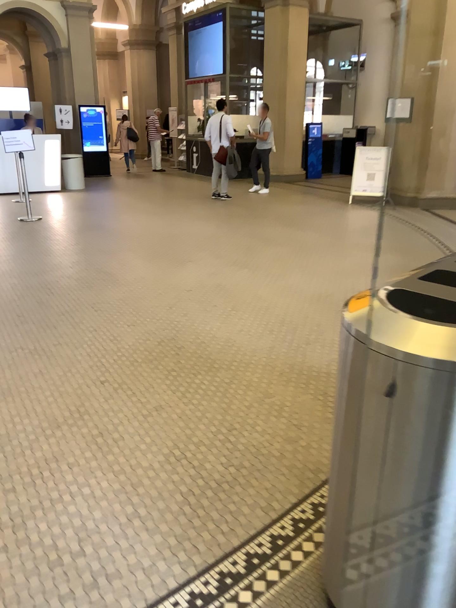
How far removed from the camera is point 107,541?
1.85m

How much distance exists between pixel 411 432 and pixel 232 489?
3.75 feet

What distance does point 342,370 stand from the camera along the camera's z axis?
51.4 inches

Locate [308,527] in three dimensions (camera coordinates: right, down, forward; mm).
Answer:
(302, 853, 1913)

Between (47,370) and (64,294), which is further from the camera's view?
(64,294)

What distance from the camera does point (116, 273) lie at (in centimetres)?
497

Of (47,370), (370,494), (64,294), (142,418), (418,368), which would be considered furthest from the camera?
(64,294)

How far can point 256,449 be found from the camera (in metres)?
2.38

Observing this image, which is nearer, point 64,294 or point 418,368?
point 418,368

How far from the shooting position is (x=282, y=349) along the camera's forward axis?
339cm

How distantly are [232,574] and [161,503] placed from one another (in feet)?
1.46

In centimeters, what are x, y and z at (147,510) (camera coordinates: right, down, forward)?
(-32, 82, 200)

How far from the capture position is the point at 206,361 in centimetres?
324

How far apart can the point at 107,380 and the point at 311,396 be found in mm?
1197

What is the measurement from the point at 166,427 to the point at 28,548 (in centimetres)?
86

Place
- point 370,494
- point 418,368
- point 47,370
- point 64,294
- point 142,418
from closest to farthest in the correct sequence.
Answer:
point 418,368 < point 370,494 < point 142,418 < point 47,370 < point 64,294

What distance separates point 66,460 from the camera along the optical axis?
7.50 ft

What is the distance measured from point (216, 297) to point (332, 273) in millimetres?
1308

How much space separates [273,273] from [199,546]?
3.42m

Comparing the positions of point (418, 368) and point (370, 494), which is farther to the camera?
point (370, 494)

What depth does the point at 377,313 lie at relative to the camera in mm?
1115

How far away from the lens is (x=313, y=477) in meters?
2.19

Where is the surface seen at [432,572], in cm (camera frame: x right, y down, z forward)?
(51, 67, 125)
